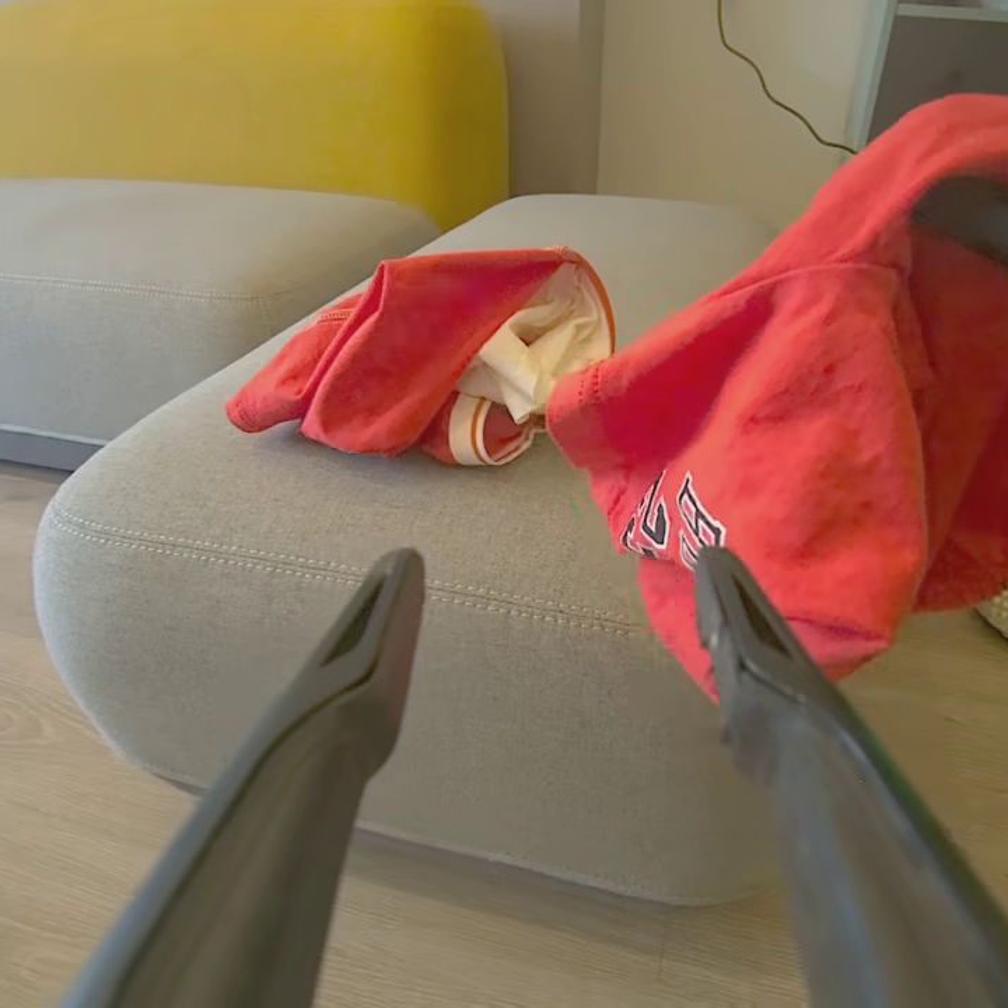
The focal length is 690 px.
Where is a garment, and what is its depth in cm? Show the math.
Position in the image: (426, 361)
Edge pixels: (415, 257), (424, 450)
Apparent size = √((424 − 415)² + (450 − 257)²) = 193 px
Physical size ≈ 12.0 cm
Distance from the camera = focal length × physical size ÷ apparent size = 690 × 12.0 ÷ 193 = 42.9 cm
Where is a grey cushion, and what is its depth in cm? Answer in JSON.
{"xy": [214, 534], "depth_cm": 42.5}
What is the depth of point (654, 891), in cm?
45.7
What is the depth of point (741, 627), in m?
0.09
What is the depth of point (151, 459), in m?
0.46
